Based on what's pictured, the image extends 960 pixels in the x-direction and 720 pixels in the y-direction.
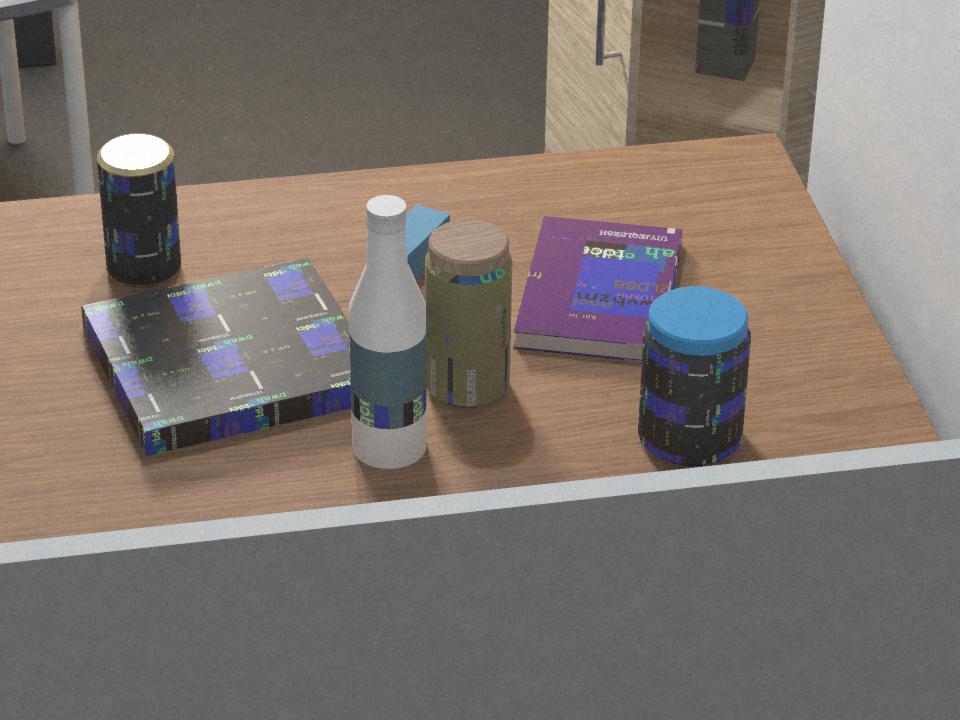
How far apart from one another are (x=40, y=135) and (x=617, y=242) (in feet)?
6.674

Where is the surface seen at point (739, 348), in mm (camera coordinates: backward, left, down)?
(-2085, -204, -9)

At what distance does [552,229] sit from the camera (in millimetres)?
2385

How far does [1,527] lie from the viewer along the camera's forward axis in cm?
206.6

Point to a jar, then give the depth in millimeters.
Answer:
[694,376], 2078 millimeters

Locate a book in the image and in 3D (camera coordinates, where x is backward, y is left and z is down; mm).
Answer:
(595, 287), at (-2311, -100, -63)

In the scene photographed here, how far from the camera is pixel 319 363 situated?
2.203 meters

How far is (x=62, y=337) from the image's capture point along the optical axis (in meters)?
2.273

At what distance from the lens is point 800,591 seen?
1.809m

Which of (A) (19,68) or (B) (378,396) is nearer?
(B) (378,396)

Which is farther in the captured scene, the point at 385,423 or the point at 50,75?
the point at 50,75

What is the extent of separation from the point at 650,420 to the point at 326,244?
0.413 metres

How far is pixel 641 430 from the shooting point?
7.046ft

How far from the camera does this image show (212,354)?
2.212 metres

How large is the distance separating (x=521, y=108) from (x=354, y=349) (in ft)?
7.414

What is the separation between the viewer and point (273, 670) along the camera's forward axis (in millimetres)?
1762

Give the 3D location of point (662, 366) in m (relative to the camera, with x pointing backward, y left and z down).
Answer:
(-2.086, -0.143, 0.005)

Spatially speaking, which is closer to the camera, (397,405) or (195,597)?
(195,597)

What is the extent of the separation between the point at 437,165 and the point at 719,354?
519mm
